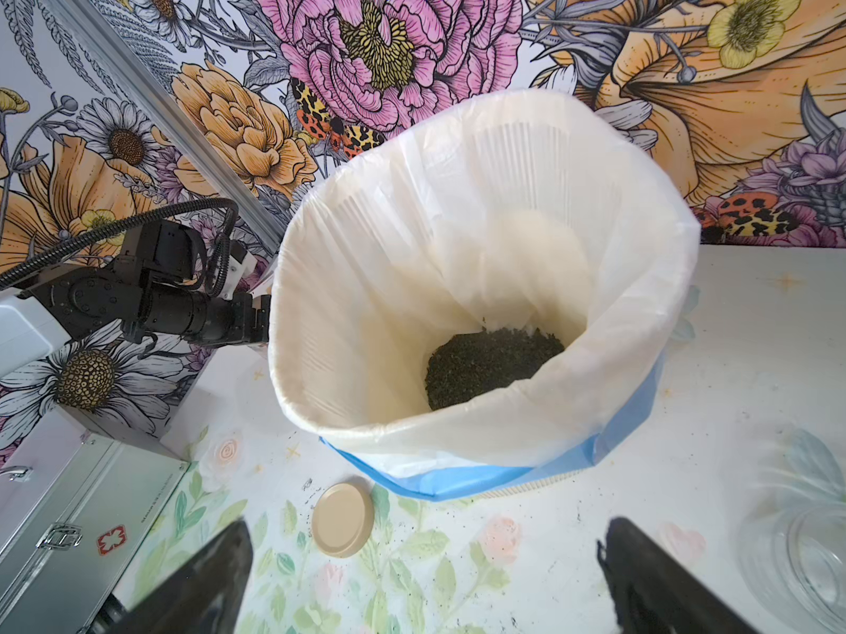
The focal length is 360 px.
Input: Side offset from my fingertips to the white bag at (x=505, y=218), in centimeters? No need to be exact. Don't use digits.
Output: Seven centimetres to the right.
Input: Where does the lid at (x=342, y=513) sit laterally compared with the fingertips, in centimeters? No need to be exact. Don't use digits.
Output: Eleven centimetres to the left.
